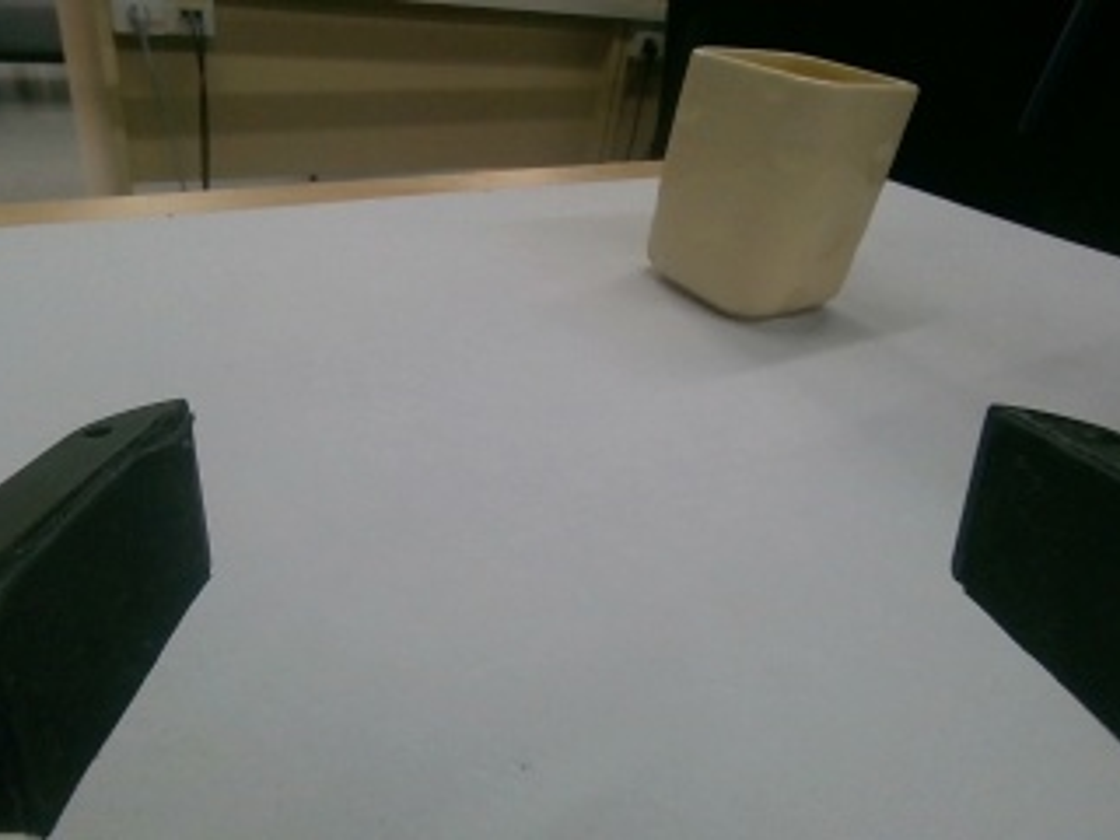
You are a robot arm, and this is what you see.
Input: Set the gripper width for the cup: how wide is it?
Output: About 9.9 cm
